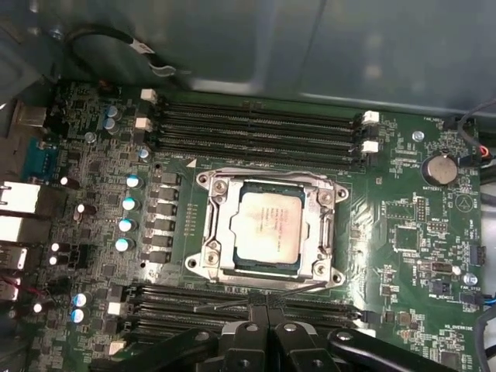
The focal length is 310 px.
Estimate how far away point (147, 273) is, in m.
0.200
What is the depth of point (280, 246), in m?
0.196
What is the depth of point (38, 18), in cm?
15.7
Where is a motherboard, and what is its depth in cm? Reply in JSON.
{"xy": [207, 199], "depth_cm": 20.8}
